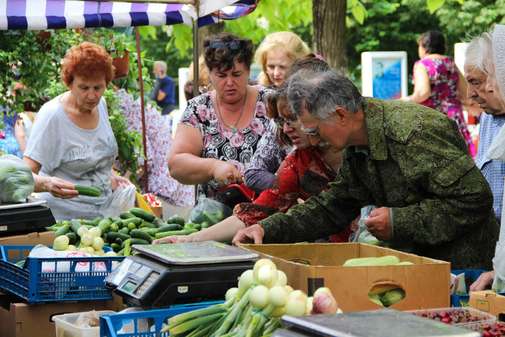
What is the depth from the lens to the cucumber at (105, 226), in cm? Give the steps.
Edge pixels: (101, 231), (111, 221)
Real size across the view: about 8.5 cm
Size in the image = sqrt((111 - 101)^2 + (231 - 221)^2) = 14 px
Focal length: about 560 px
Distance = focal length * real size / size in the image = 560 * 8.5 / 14 = 340.0 cm
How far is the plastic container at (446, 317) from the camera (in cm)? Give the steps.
Edge pixels: (405, 311), (497, 320)
Real size across the view: about 25.4 cm
Size in the image = sqrt((497 - 405)^2 + (320 - 311)^2) = 92 px
Distance = focal length * real size / size in the image = 560 * 25.4 / 92 = 154.6 cm
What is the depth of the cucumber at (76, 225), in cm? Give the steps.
Edge pixels: (78, 220), (72, 231)
Real size across the view: about 7.2 cm
Size in the image = sqrt((78 - 72)^2 + (231 - 220)^2) = 13 px
Distance = focal length * real size / size in the image = 560 * 7.2 / 13 = 310.2 cm
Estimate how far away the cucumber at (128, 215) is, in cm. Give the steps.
Edge pixels: (120, 217), (133, 215)
Real size across the view: about 9.6 cm
Size in the image = sqrt((133 - 120)^2 + (217 - 215)^2) = 13 px
Distance = focal length * real size / size in the image = 560 * 9.6 / 13 = 413.5 cm
